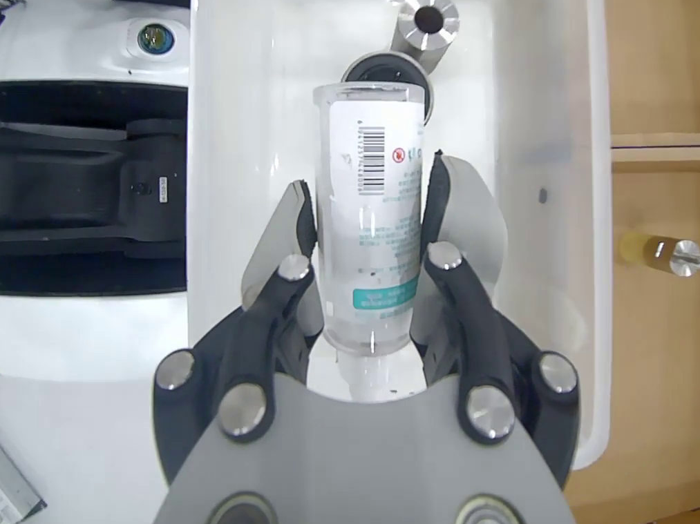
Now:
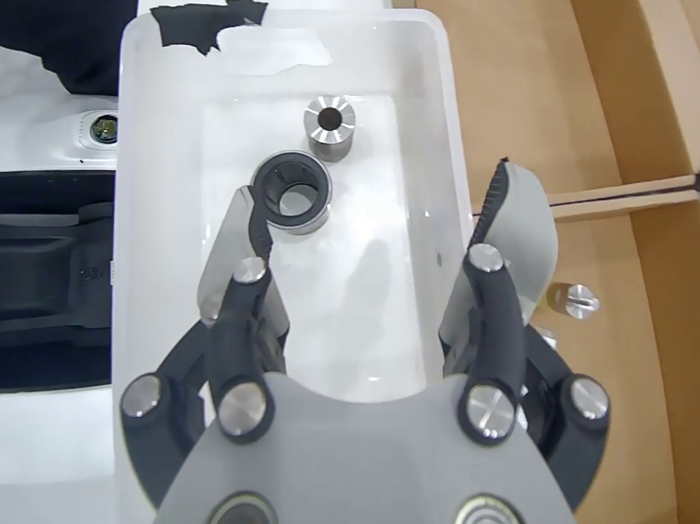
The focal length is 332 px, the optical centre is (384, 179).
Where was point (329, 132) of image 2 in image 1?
[427, 35]
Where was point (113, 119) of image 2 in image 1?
[161, 27]
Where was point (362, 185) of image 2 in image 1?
[447, 109]
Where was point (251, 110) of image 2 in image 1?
[326, 11]
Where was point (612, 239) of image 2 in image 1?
out of view
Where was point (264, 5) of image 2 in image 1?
out of view
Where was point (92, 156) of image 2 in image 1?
[141, 67]
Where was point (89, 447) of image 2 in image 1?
[141, 352]
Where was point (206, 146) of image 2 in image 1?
[277, 49]
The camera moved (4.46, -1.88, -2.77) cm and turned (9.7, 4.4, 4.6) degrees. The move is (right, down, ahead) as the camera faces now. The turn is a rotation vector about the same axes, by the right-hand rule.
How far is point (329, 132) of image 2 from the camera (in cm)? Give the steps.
Same point in image 1: (427, 35)
Lens distortion: small
With the camera's turn undone = (427, 35) rotated by (-9.7, -4.4, -4.6) degrees = (391, 97)
Parallax in x = 391 - 329 = 62 px
Pixels from centre = 391 - 384 = 7 px
Depth = (focal length * move right - pixels from centre * move ahead) / parallax = (332 * 4.46 - 7 * (-2.77)) / 62 = (1480.72 - (-19.39)) / 62 = 1500.11 / 62 = 24.2 cm
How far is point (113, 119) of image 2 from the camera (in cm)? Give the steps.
Same point in image 1: (161, 27)
Lens distortion: too large to triangulate
Depth ≈ 47.4 cm
